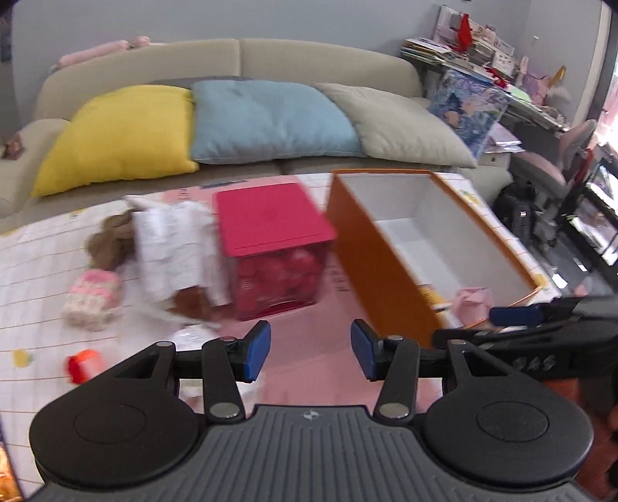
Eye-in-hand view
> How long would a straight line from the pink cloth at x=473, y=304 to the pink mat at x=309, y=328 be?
22.7 centimeters or so.
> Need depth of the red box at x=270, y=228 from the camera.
Its depth is about 30.2 centimeters.
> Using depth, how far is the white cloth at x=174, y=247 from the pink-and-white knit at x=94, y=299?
Estimated: 13.5 centimeters.
